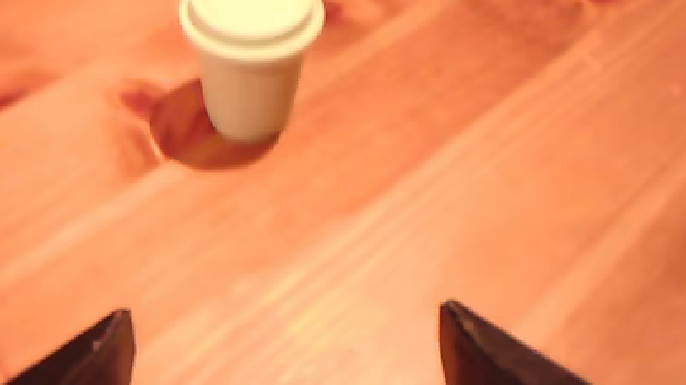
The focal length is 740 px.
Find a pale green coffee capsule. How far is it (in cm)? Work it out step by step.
Pixel: (250, 45)
Opposite edges: (179, 20), (301, 66)
Span in pixels = √((301 − 179)² + (66 − 20)²) = 130 px
Physical span ≈ 3.3 cm
Distance = focal length × physical span / span in pixels = 740 × 3.3 / 130 = 18.8 cm
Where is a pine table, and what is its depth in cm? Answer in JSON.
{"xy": [579, 174], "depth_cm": 20.6}
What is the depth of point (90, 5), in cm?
24.7
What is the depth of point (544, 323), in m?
0.177
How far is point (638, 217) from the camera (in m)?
0.197
